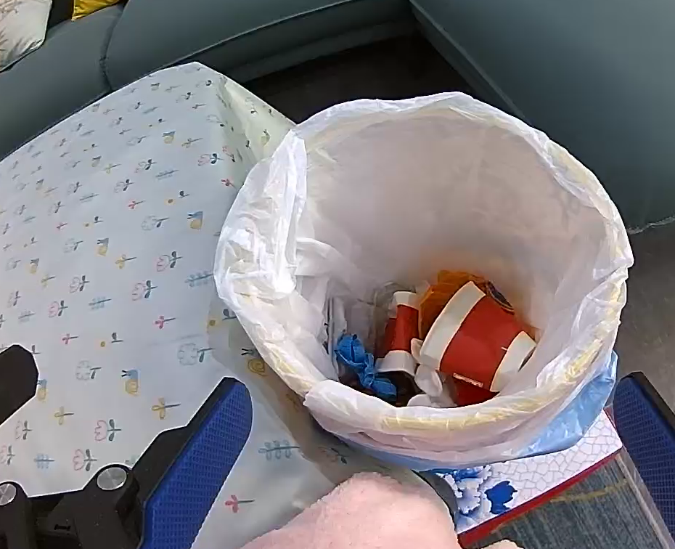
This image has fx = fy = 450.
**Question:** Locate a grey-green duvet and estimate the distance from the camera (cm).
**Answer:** No grey-green duvet in view, so I can't say.

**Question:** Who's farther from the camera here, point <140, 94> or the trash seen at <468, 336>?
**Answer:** Point <140, 94> is deeper.

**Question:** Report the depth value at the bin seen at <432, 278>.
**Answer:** 46.7 cm.

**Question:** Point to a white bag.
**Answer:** <258, 234>

